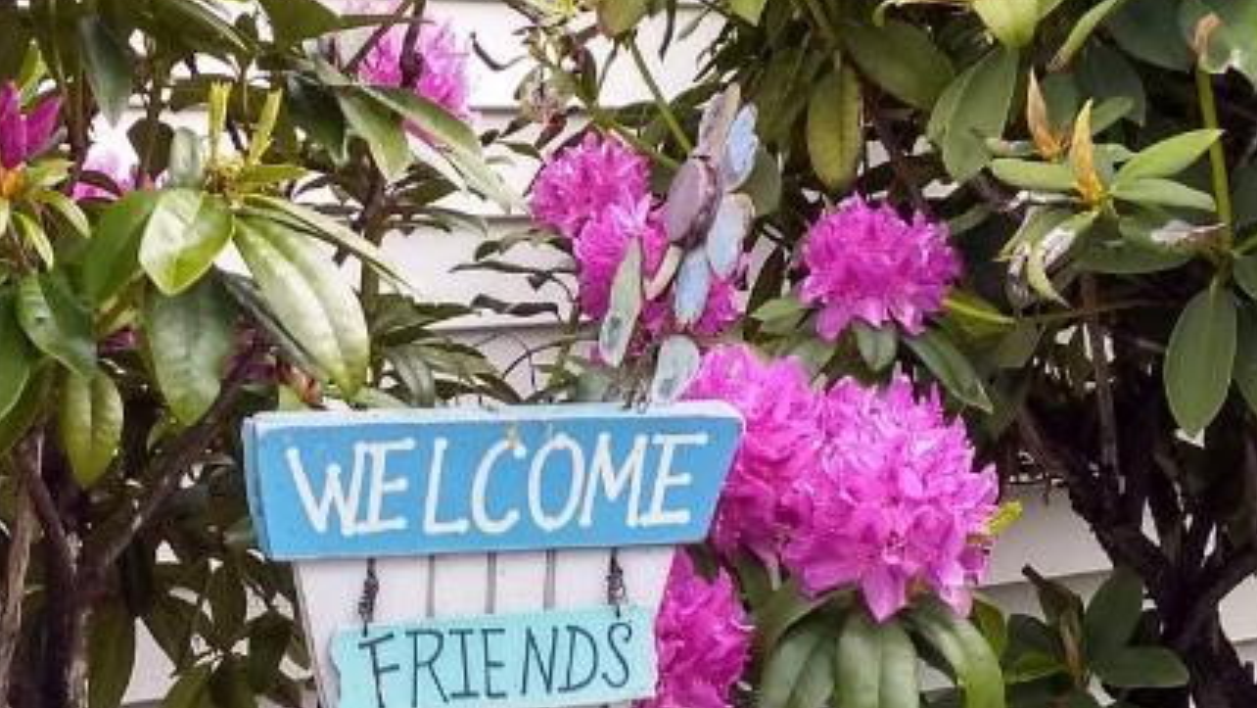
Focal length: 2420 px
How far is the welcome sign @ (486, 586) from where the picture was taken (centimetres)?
144.5
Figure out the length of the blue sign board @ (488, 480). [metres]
0.279
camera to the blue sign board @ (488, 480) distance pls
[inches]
55.8
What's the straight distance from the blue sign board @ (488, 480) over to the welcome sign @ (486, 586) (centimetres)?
7.0
